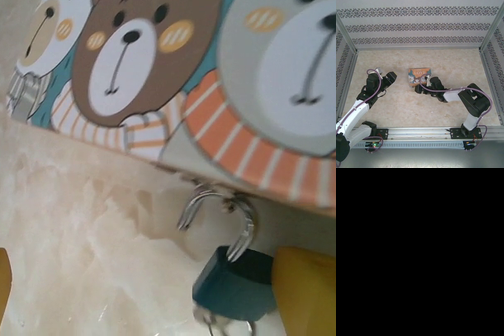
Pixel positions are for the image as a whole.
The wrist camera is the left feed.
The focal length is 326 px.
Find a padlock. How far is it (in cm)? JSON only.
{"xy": [232, 285], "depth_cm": 9.7}
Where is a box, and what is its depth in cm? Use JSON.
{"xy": [205, 48], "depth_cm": 6.6}
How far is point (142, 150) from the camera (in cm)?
7.1
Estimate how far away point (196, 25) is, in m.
0.069
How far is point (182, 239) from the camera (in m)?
0.142
